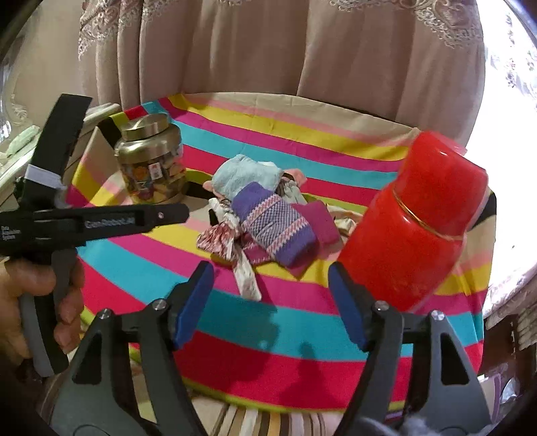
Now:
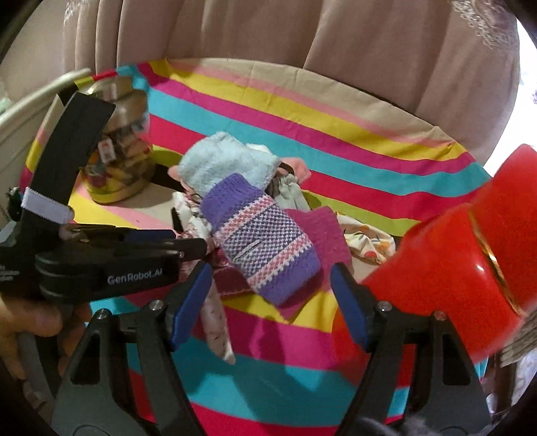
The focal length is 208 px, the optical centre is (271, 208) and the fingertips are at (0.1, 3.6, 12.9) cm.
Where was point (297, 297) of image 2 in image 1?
[301, 260]
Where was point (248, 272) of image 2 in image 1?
[266, 243]
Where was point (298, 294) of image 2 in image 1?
[302, 257]
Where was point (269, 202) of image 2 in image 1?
[277, 198]
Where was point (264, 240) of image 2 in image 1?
[276, 222]
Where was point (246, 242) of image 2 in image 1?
[264, 224]
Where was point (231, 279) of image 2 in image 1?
[256, 251]
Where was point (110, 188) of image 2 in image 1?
[156, 200]
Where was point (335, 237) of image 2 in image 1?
[326, 220]
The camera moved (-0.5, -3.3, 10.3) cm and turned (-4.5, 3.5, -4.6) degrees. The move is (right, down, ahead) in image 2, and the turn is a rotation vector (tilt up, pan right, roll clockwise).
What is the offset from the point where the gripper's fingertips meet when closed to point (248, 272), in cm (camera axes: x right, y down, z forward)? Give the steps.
Same point in image 1: (266, 243)
Lens distortion: small
With the camera's turn undone = (266, 243) rotated by (4.5, -3.5, 4.6) degrees = (251, 225)
Parallax in y = 225 − 272 = -47 px
Pixels from centre = 225 − 208 = 17 px
Depth = (focal length × move down − pixels from centre × move ahead) / parallax = (208 × (-3.3) − 17 × 10.3) / (-47) = (-686.4 − 175.1) / (-47) = -861.5 / (-47) = 18.3 cm
Right of the camera ≈ -2.1 cm
Down from the camera ≈ 5.9 cm
Offset = (right, down, depth) − fingertips = (-2.1, 5.9, 18.3) − (0.1, 3.6, 12.9) = (-2.2, 2.3, 5.4) cm
Between the fingers? no
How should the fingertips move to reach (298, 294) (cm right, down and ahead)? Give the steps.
Same point in image 1: (302, 257)
Lens distortion: too large to triangulate
Estimated depth ≈ 18.7 cm
Right of the camera ≈ 2.7 cm
Down from the camera ≈ 8.3 cm
Offset = (right, down, depth) − fingertips = (2.7, 8.3, 18.7) − (0.1, 3.6, 12.9) = (2.6, 4.7, 5.8) cm
Between the fingers? no
